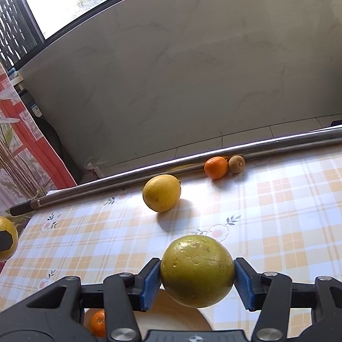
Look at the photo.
Checking the lemon near (x=162, y=193) against the small orange fruit near (x=98, y=323), the one with less depth is the small orange fruit.
Of the two, the pale wooden bowl near (x=178, y=318) and the long metal pole near (x=231, y=152), the one nearest the camera is the pale wooden bowl.
A grasp on the lemon near (x=162, y=193) requires a jaw opening of about 2.4 inches.
The long metal pole near (x=231, y=152) and the pale wooden bowl near (x=178, y=318) are 11.0 inches apart.
